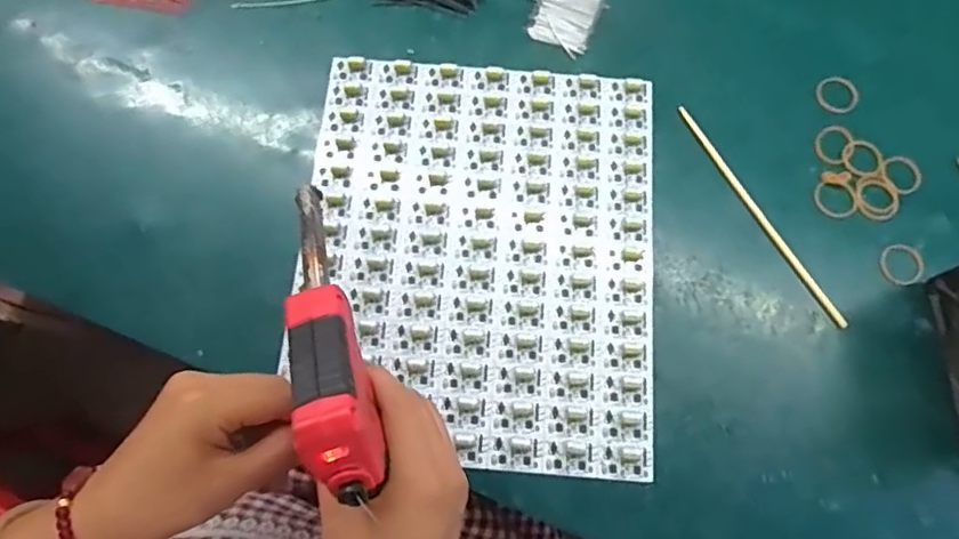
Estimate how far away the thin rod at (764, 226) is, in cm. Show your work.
Edges: (678, 108), (845, 329)
Real size ~ 19.9 cm
Size in pixels = sqrt((845 - 678)**2 + (329 - 108)**2) = 277 px
Focal length ~ 650 px
Depth = focal length * real size / size in pixels = 650 * 19.9 / 277 = 46.7 cm
